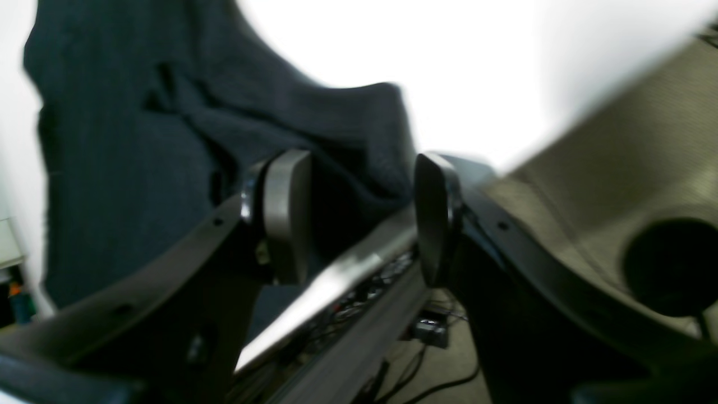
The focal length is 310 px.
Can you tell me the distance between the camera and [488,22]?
3.73 inches

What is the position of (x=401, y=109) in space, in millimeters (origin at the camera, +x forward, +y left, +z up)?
(111, -15, 33)

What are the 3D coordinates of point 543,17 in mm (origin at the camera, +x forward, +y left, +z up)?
(87, -53, 53)

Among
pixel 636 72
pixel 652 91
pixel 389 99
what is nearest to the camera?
pixel 636 72

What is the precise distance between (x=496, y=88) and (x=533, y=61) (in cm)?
1.2

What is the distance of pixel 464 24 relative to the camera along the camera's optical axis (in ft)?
0.323

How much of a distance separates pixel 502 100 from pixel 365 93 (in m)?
0.047

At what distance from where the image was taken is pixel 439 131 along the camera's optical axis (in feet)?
0.364

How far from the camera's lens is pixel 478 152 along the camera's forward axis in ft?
0.347

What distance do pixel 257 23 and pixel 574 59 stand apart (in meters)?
0.128

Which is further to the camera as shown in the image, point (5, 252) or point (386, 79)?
point (5, 252)

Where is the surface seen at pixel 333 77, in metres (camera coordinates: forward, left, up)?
(0.125, 0.011, 0.051)

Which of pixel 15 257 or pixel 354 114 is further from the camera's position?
pixel 15 257

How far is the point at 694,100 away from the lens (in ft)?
1.826

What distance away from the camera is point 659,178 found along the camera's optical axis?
60.5cm

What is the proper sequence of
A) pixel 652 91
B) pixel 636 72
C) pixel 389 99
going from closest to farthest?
pixel 636 72 → pixel 389 99 → pixel 652 91

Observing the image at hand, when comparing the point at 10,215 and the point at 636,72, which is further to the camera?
the point at 10,215

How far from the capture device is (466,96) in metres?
0.103

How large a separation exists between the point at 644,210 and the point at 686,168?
4.02 inches

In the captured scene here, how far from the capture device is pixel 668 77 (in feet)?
1.859

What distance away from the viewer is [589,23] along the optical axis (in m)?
0.082

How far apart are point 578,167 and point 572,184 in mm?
38

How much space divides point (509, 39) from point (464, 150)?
0.117ft
